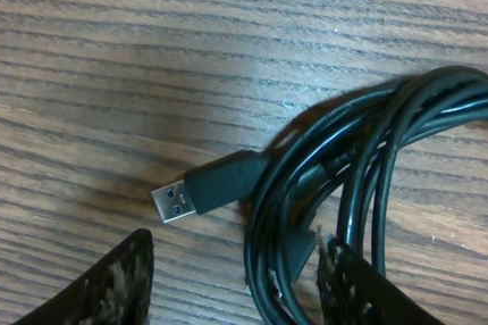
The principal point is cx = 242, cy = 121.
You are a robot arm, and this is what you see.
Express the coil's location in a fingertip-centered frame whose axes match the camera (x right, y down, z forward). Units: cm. [5.2, -3.5, 2.0]
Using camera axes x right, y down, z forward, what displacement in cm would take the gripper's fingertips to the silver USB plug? [-1.2, -1.0, 2.8]
